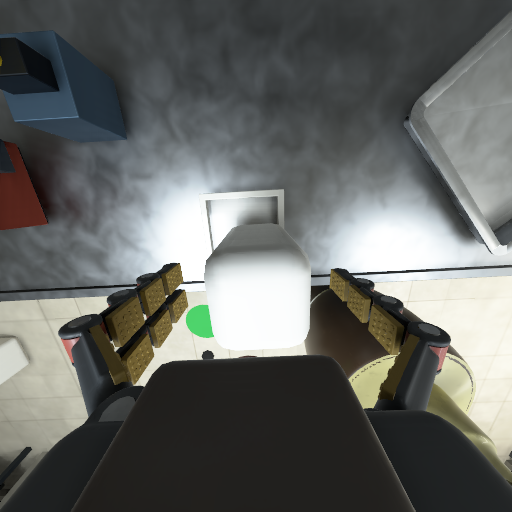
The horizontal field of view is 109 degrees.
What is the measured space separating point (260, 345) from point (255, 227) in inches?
7.19

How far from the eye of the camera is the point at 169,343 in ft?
5.28

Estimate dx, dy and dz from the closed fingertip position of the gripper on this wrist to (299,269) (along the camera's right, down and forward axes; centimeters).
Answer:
(4.2, -1.0, 1.1)

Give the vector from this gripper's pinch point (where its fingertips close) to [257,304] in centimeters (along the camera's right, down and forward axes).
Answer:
(0.1, 2.6, 1.6)

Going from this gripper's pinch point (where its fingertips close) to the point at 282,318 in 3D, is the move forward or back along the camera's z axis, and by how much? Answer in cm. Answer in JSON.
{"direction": "forward", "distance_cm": 2.1}

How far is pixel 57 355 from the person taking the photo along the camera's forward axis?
5.405 feet

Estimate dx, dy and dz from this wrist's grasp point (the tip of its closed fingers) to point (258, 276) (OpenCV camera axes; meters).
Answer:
(0.002, -0.003, 0.008)

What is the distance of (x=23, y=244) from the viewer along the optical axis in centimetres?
44.5

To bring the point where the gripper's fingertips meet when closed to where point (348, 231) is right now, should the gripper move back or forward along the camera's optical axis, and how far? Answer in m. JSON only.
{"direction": "forward", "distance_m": 0.269}

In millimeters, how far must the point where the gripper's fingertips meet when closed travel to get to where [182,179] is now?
343

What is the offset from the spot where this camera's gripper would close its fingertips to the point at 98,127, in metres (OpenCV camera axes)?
(-0.269, -0.242, 0.143)

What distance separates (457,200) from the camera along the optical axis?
375mm

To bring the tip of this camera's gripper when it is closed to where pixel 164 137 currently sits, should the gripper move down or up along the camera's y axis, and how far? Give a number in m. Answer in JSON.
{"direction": "up", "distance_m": 0.268}

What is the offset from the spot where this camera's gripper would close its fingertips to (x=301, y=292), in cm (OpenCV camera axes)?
(4.5, 1.4, 1.6)

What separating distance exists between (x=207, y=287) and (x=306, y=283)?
10.2 cm

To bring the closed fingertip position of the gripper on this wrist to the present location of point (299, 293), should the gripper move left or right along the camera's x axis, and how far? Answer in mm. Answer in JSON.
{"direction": "right", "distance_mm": 43}

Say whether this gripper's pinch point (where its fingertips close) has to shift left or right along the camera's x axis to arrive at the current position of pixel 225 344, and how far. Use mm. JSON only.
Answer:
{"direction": "left", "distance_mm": 35}

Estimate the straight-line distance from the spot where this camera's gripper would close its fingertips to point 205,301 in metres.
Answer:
1.42

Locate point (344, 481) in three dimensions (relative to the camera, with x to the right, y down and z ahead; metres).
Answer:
(0.008, 0.021, 0.017)

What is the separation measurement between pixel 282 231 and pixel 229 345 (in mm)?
168
